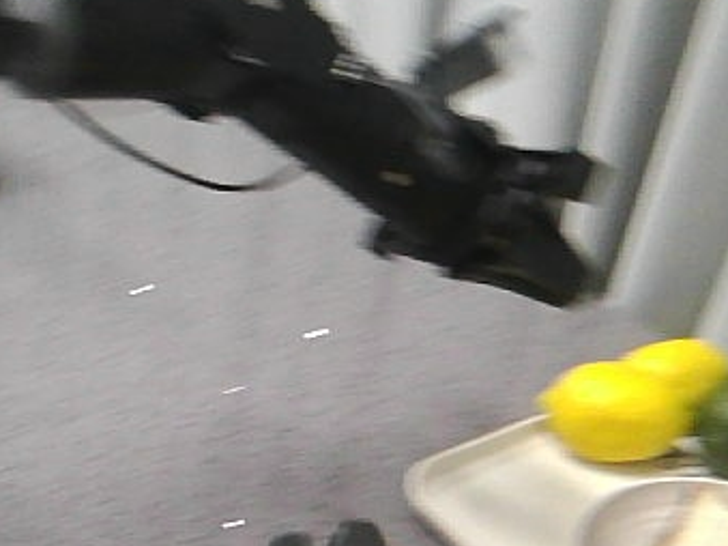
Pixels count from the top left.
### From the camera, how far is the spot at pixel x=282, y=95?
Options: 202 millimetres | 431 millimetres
431 millimetres

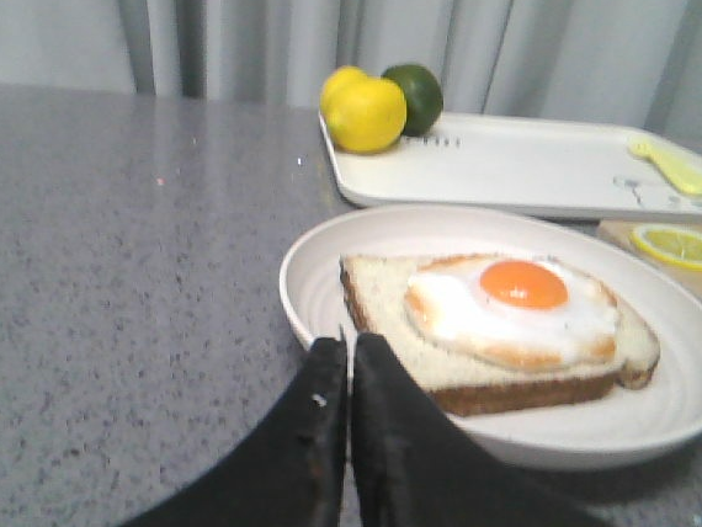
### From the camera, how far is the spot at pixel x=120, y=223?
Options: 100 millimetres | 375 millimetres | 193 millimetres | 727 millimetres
375 millimetres

